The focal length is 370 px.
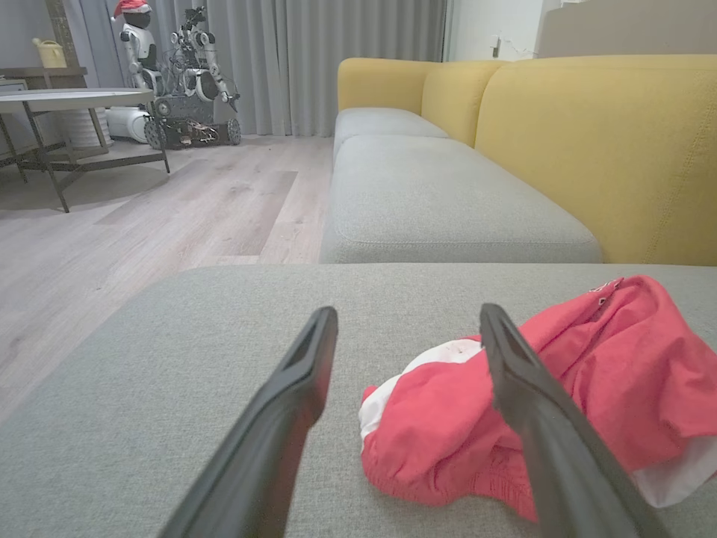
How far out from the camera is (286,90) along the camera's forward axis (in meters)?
3.590

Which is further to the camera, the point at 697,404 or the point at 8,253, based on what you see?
the point at 8,253

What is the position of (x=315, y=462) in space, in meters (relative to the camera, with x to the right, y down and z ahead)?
(-0.028, 0.129, 0.241)

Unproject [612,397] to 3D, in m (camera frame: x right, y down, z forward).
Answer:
(0.140, 0.071, 0.180)

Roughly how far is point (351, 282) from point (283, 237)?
3.641 feet

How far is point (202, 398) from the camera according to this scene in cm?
29.8

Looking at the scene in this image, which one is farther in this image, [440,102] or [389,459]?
[440,102]

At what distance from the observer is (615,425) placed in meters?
0.177

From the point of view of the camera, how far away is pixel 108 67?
3.479 metres

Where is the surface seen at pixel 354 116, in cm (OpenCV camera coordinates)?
(-1.8, -93.8, 229.3)

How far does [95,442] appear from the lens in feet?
0.890

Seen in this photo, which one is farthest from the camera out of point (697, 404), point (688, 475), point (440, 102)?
point (440, 102)

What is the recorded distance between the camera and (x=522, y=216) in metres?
0.723

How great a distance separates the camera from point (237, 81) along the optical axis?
3.545 m

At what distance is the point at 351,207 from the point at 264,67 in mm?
3309

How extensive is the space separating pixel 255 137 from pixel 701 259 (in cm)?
354.6

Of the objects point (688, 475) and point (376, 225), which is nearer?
point (688, 475)

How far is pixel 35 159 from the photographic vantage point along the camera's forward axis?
231.0 cm

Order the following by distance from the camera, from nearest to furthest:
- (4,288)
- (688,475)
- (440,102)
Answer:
(688,475) → (4,288) → (440,102)

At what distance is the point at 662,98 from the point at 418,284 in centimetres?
61.3

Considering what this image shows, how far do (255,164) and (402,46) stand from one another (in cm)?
193.6

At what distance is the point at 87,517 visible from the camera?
8.71 inches

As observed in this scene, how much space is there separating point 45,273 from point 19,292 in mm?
115
